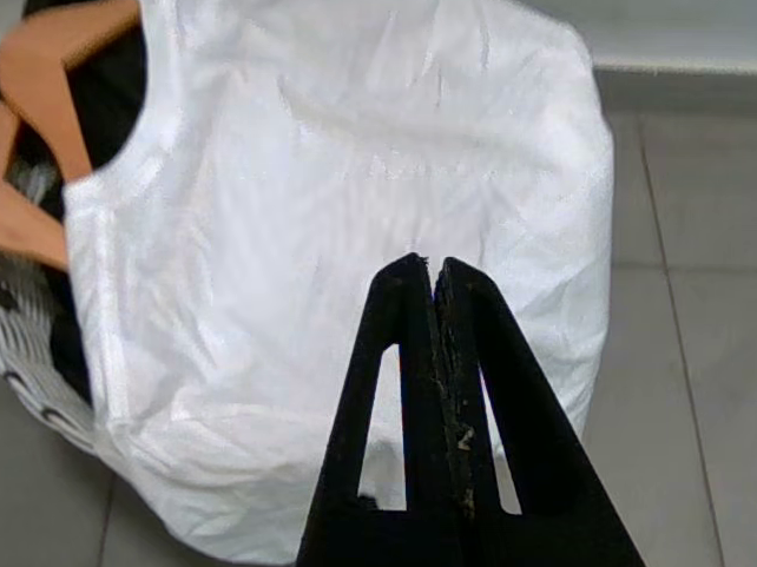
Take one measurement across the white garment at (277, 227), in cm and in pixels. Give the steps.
True size: about 31.6 cm
Opposite edges: (66, 220), (608, 238)
Apparent size = sqrt((608 - 66)^2 + (238 - 220)^2) = 542 px
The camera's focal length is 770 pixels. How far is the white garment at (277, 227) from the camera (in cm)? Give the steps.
Depth = focal length * true size / apparent size = 770 * 31.6 / 542 = 44.9 cm
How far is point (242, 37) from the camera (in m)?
0.540
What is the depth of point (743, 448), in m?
0.777
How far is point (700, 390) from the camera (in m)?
0.803
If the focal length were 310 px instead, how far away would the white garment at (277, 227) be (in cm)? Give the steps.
Depth = focal length * true size / apparent size = 310 * 31.6 / 542 = 18.1 cm
